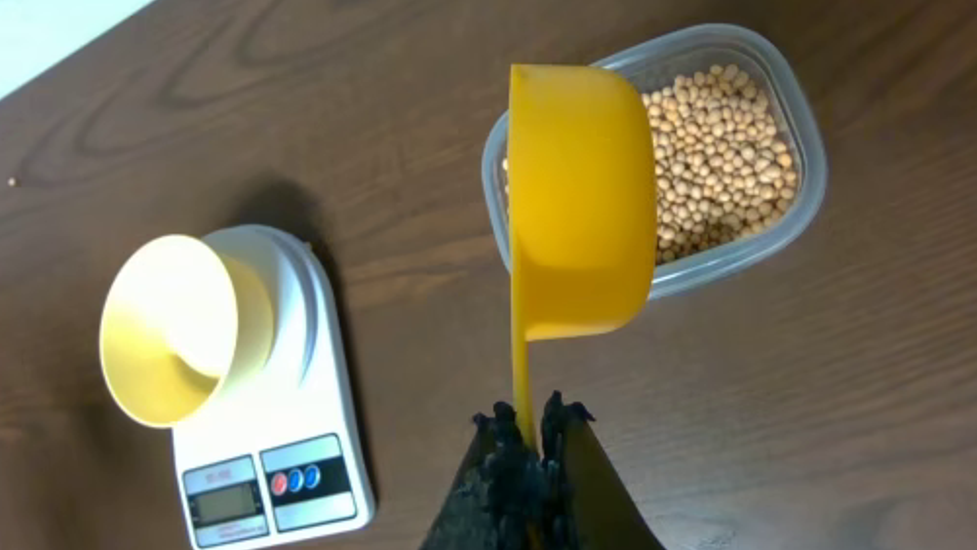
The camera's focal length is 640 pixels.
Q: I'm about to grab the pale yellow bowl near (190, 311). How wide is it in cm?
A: About 11.9 centimetres
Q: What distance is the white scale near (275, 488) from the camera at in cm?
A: About 42.1 centimetres
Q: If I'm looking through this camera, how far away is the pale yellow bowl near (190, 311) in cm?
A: About 44.0 centimetres
